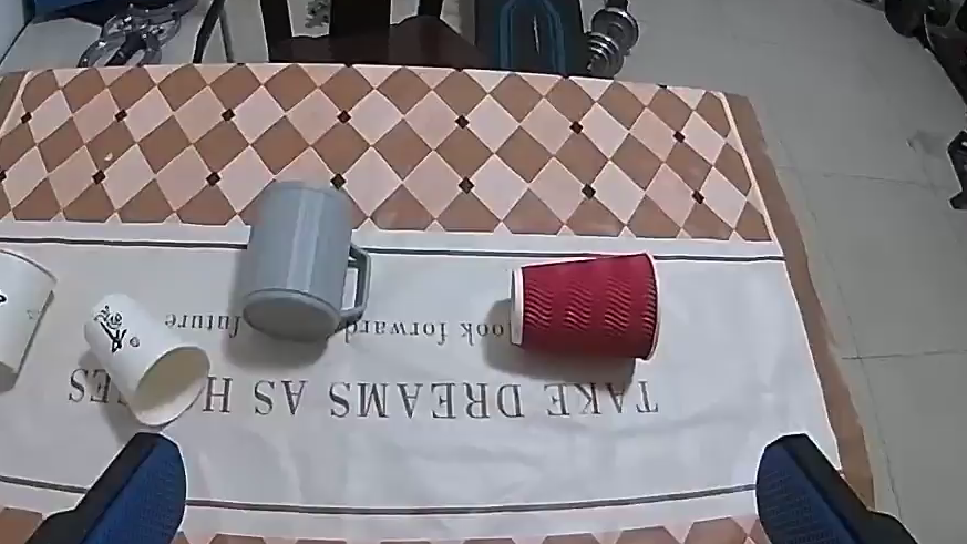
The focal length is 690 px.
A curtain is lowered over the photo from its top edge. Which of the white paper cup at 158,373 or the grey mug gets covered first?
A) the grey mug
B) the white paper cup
A

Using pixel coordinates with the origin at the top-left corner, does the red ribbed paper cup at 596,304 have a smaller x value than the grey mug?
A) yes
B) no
B

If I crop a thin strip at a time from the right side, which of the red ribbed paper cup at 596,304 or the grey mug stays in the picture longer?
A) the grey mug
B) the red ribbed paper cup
A

